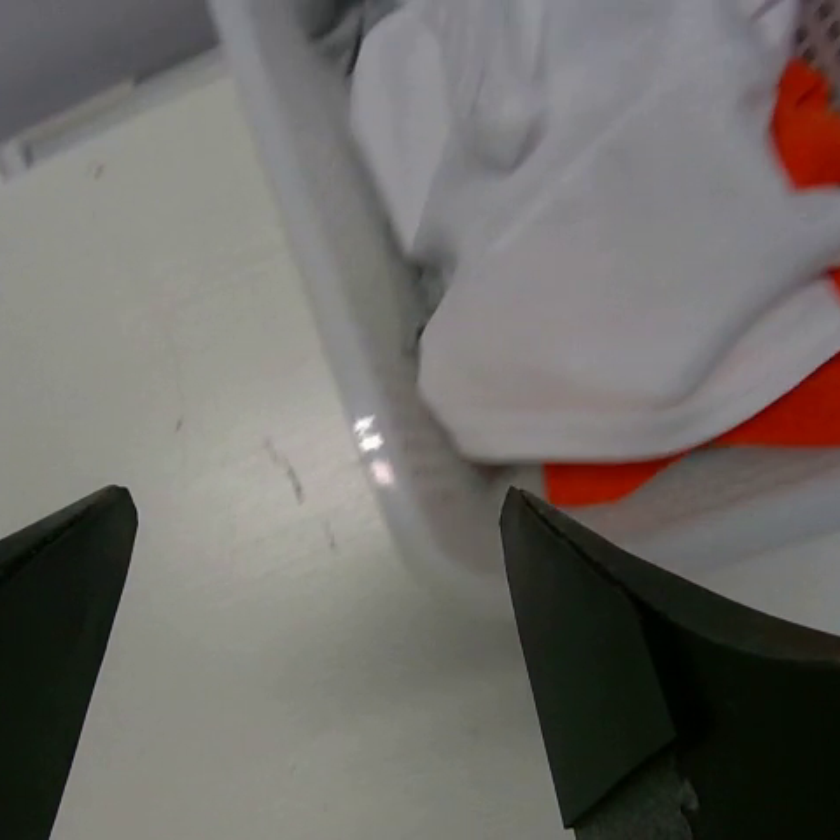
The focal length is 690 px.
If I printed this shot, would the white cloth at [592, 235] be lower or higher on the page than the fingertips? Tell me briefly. In the shot, the white cloth at [592, 235] appears higher than the fingertips.
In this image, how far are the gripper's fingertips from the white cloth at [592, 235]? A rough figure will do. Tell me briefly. From the end effector fingertips to the white cloth at [592, 235] it is 14 centimetres.
